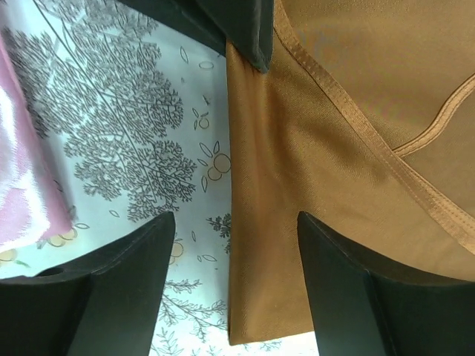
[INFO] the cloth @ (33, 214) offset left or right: 3.9 in to the left.
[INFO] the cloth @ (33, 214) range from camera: 5.6 in.
